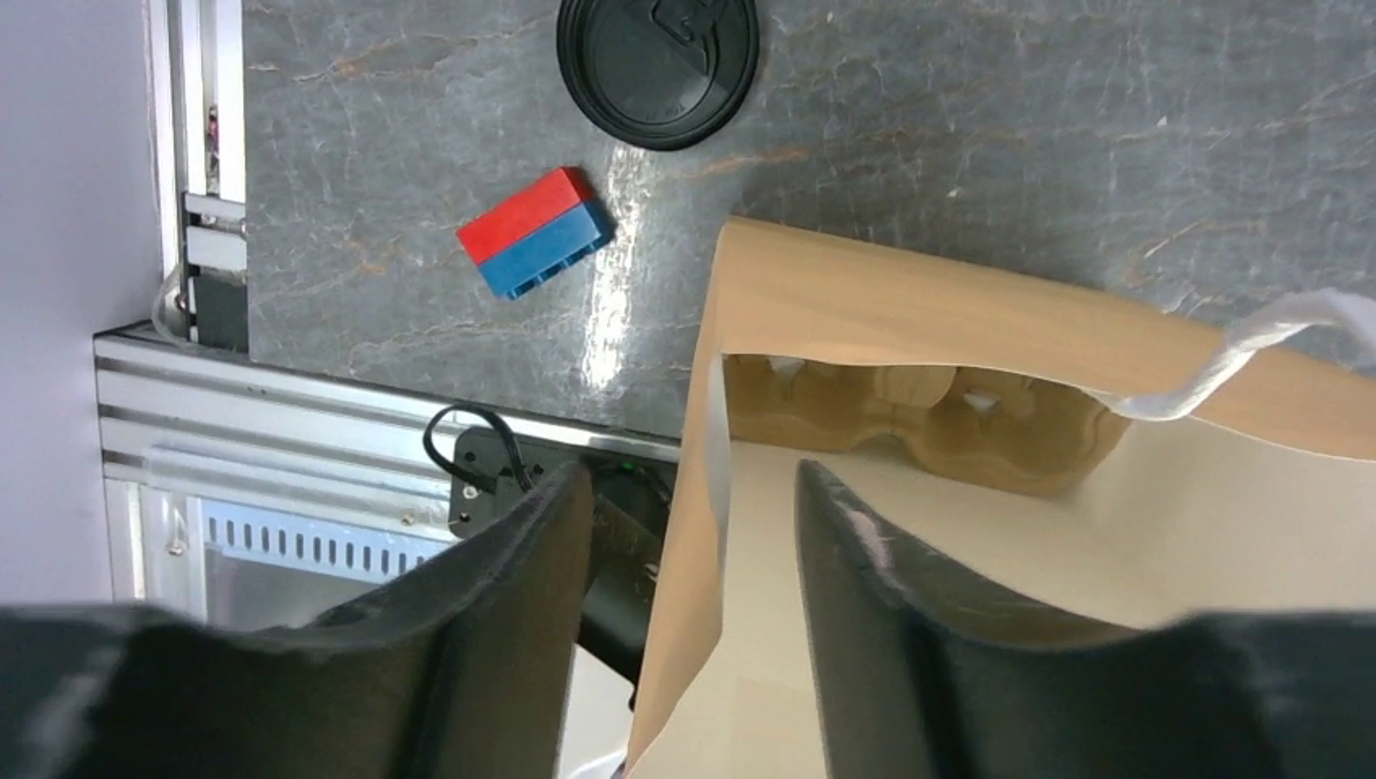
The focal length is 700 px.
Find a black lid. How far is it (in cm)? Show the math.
Position in the image: (656, 55)
Edge pixels: (563, 75), (753, 75)
Size in the image = 753 - 563 = 190 px
Real size ≈ 8.7 cm
Depth = focal length × real size / size in the image = 700 × 8.7 / 190 = 32.1 cm
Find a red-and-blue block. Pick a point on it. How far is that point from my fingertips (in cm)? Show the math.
Where the fingertips would meet: pixel (689, 479), depth ≈ 14.9 cm
Red-and-blue block: pixel (547, 228), depth ≈ 34.3 cm
Ahead = object depth - fingertip depth = 34.3 - 14.9 = 19.4 cm
Right of the fingertips ≈ -7.2 cm
Down from the fingertips ≈ -9.9 cm
Total distance = √(ahead² + right² + down²) = √(19.4² + (-7.2)² + (-9.9)²) = 22.9 cm
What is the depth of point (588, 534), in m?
0.142
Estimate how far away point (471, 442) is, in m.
0.406
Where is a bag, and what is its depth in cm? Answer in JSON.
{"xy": [1100, 507], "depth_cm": 33.5}
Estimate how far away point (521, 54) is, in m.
0.349
